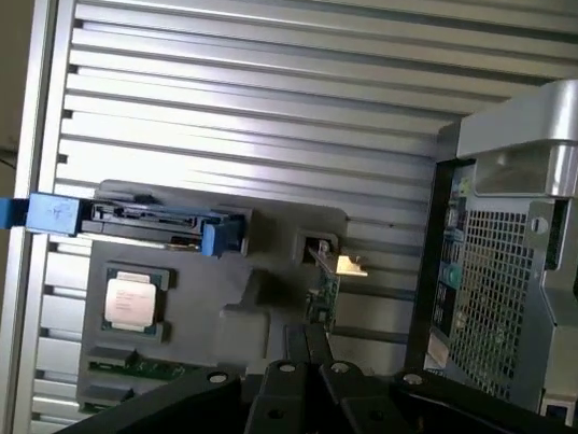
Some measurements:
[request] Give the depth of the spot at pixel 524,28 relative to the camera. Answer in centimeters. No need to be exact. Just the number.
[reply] 37
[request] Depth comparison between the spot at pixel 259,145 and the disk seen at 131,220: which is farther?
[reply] spot at pixel 259,145
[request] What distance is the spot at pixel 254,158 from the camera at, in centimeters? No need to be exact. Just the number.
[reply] 37
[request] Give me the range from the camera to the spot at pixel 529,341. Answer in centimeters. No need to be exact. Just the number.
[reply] 23
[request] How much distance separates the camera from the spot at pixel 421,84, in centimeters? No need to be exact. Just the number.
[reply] 37
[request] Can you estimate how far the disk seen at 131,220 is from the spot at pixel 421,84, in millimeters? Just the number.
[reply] 276
